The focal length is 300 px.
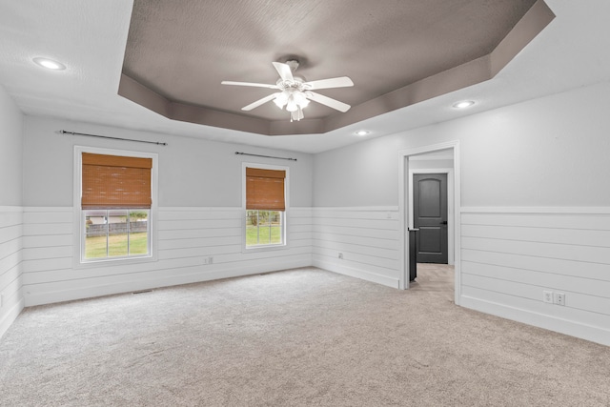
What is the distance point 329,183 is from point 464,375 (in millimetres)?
4088

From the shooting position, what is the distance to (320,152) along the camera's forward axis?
608 cm

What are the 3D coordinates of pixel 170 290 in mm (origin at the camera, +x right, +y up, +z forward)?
(-1964, -1263, 4363)

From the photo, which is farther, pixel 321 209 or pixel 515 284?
pixel 321 209

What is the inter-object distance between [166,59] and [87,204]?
8.07 feet

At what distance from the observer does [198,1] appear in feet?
6.57

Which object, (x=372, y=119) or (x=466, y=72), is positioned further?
(x=372, y=119)

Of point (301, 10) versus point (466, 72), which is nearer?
point (301, 10)

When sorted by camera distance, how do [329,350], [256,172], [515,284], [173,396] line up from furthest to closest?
[256,172] > [515,284] > [329,350] > [173,396]

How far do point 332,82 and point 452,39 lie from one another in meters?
1.04

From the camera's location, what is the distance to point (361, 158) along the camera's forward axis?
517 cm

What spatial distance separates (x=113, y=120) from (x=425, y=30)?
12.4ft

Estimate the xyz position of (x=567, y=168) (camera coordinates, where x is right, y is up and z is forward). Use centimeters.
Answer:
(256, 34, 292)

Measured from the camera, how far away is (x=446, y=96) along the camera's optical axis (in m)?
3.12

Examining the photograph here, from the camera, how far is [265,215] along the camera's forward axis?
227 inches

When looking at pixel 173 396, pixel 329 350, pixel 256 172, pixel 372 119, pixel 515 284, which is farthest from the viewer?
pixel 256 172

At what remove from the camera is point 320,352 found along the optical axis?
249 centimetres

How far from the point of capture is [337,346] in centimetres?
259

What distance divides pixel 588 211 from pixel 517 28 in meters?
1.81

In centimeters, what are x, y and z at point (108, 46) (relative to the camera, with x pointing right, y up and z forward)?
(-141, 112, 214)

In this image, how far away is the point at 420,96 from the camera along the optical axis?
327 centimetres

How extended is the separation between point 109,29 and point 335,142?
376 centimetres

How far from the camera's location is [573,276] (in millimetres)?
2857
